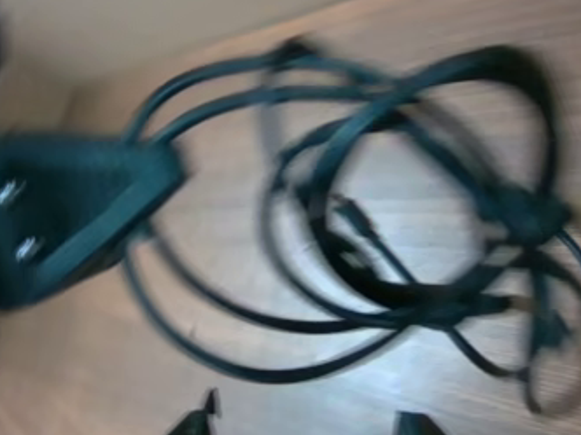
Query: What's the camera's distance to the spot at pixel (x=438, y=268)? A rough figure will do. Spell it out.
Result: forty-two centimetres
Query: What depth does the camera see the spot at pixel (x=130, y=191) at? A rough figure will do. Spell it out.
Result: twenty centimetres
Query: Estimate, in the real 3D scene, the distance from the spot at pixel (x=130, y=191) to the spot at pixel (x=438, y=268). A rough figure will do. Spell it out.
Result: twenty-eight centimetres
Query: Tell me the distance between the camera and the spot at pixel (x=149, y=75). A rough figure will do. Spell it out.
Result: eighty-seven centimetres
Query: What is the direct line distance between the spot at pixel (x=160, y=168) and the spot at pixel (x=149, y=75)? A rough figure will do. Spell it out.
Result: seventy-two centimetres
Query: Please tell me the depth of the spot at pixel (x=443, y=409) as seen from the camera. A rough figure will do. Spell it out.
Result: thirty-eight centimetres
